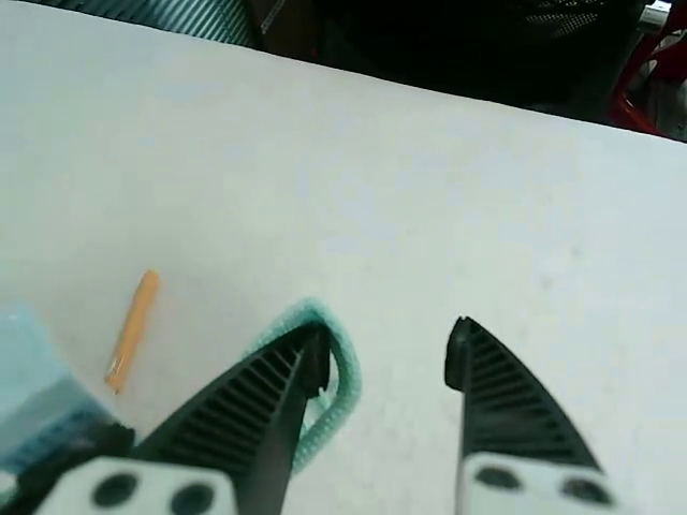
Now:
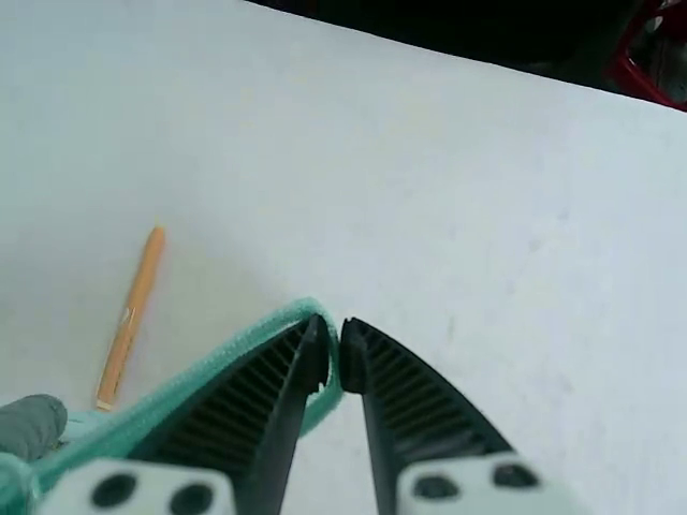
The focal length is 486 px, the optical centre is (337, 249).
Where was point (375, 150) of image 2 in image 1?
[377, 189]
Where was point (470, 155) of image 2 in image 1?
[476, 192]
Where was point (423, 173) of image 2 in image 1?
[427, 211]
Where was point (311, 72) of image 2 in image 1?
[312, 114]
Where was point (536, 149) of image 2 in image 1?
[544, 185]
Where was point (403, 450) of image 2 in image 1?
on the gripper
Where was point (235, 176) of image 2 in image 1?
[234, 217]
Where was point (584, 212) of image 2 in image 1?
[599, 249]
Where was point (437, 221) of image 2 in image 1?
[444, 260]
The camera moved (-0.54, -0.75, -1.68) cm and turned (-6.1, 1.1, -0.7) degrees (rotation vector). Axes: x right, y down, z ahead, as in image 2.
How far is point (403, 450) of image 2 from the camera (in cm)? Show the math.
In image 1: it moves with the camera, so can't triangulate
Estimated depth: about 8.6 cm
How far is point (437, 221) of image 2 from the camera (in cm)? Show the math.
In image 1: (444, 260)
Lens distortion: small
With the camera's turn undone = (444, 260) rotated by (6.1, -1.1, 0.7) degrees = (435, 209)
Disparity in y = 209 - 221 = -12 px
Pixels from centre = 209 - 249 = -40 px
Depth = (focal length * move down - pixels from centre * move ahead) / disparity = (486 * (-0.75) - (-40) * (-1.68)) / (-12) = (-364.5 - 67.2) / (-12) = -431.7 / (-12) = 36.0 cm
